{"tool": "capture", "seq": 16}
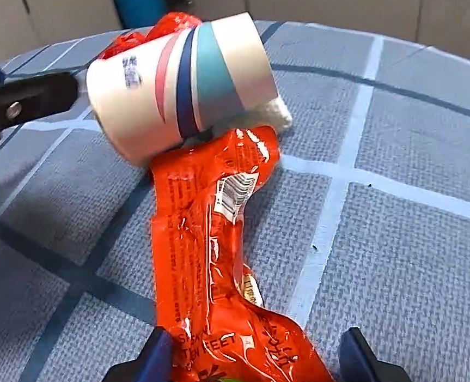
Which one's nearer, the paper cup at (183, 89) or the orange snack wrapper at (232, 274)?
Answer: the orange snack wrapper
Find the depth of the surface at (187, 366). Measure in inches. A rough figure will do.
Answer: 4 inches
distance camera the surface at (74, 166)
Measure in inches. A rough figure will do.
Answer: 9 inches
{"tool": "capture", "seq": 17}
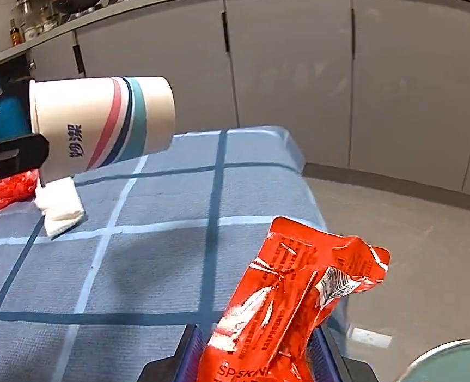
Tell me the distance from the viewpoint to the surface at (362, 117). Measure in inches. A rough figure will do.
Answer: 41 inches
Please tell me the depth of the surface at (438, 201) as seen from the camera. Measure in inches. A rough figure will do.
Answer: 41 inches
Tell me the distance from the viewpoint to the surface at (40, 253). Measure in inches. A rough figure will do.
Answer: 12 inches
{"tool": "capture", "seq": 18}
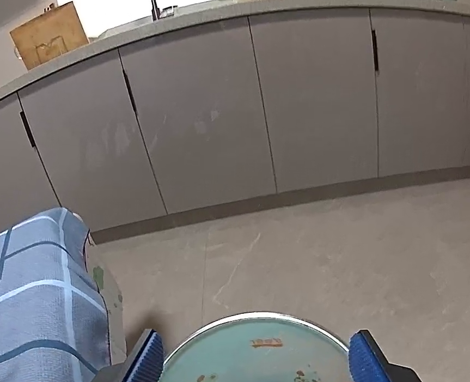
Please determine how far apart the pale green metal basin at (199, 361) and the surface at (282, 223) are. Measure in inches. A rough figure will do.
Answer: 36 inches
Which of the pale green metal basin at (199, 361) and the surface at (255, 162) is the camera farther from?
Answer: the surface at (255, 162)
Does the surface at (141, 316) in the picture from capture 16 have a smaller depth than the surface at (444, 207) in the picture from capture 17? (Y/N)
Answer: Y
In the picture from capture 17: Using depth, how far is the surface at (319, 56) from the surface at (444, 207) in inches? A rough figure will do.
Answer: 27 inches
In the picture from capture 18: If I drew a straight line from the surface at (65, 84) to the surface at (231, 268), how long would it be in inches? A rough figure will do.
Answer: 34 inches
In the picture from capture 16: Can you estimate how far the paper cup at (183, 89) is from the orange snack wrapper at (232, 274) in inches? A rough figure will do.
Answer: 4 inches
